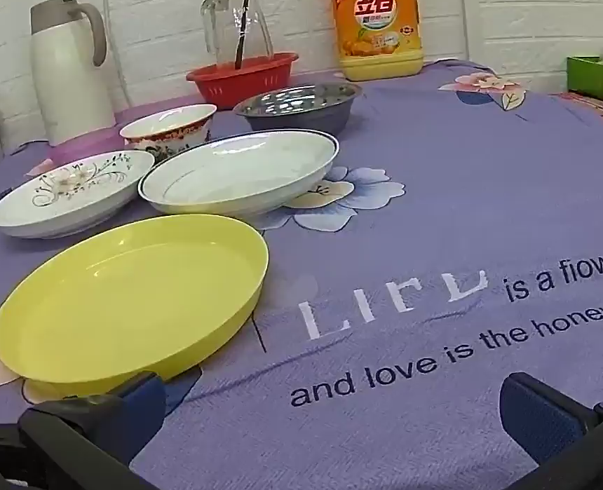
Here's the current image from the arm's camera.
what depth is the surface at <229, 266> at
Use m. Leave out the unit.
0.333
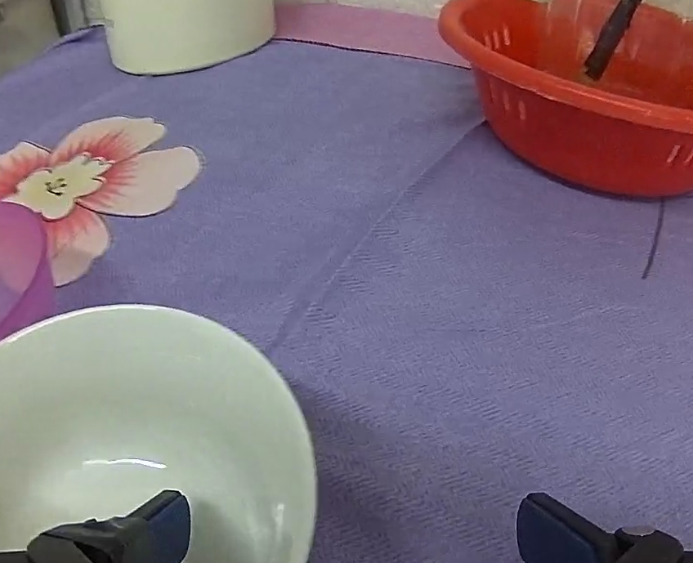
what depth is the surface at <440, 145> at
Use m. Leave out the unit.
0.306
